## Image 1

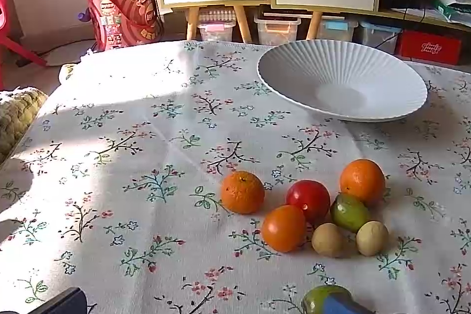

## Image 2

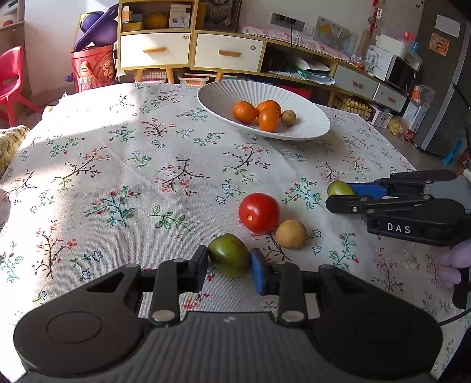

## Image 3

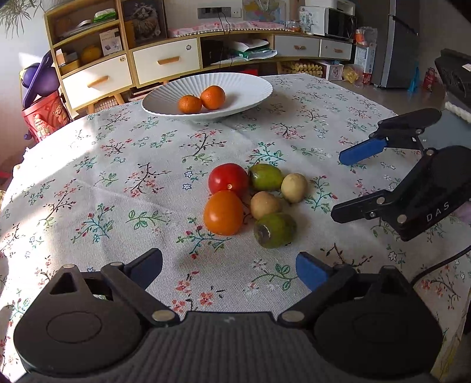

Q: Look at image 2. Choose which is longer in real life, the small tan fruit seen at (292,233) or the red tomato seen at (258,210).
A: the red tomato
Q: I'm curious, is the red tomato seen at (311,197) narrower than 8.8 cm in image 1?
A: yep
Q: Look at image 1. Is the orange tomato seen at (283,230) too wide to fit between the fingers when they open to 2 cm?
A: yep
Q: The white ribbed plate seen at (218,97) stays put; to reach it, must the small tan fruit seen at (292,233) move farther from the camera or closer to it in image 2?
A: farther
